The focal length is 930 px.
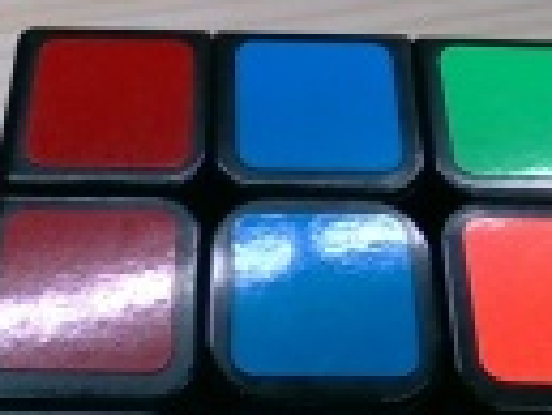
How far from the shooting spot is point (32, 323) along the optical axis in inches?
3.02

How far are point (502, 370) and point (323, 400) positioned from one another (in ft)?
0.049

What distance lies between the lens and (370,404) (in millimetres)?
75

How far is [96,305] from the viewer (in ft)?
0.256

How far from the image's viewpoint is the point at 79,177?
84 millimetres

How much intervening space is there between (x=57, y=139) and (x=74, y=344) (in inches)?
0.83

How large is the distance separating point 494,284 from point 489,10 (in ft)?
0.415

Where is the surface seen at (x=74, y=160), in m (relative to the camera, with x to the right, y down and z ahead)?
(-0.019, -0.004, 0.085)

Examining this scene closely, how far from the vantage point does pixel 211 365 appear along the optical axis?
7.6 cm

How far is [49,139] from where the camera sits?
86mm

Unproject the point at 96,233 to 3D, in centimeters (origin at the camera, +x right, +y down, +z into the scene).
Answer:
(-1.6, 0.2, 8.2)

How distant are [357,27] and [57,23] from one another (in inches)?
2.40

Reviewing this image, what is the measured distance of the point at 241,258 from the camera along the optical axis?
0.081 meters

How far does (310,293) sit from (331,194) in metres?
0.011

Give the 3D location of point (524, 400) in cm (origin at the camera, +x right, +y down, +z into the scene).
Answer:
(2.0, 1.5, 7.5)

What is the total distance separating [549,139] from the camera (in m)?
0.090

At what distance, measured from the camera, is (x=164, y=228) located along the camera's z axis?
0.083m
